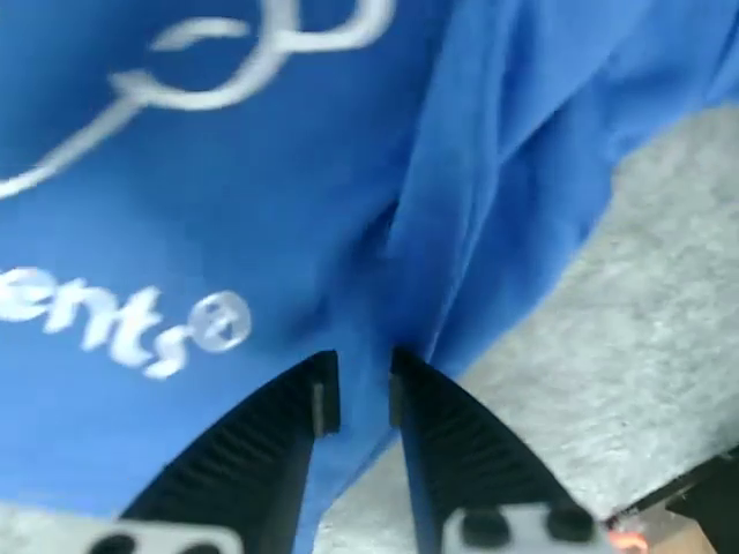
Where along the depth axis is the surface at column 704, row 166, counting from the camera?
12.0 cm
Does the surface at column 529, row 85 lie farther from the camera than the surface at column 617, row 230?
no
Estimate depth: the surface at column 172, row 315.
12.2 cm
What's the depth of the surface at column 361, row 157 in this frame?
10.7 cm
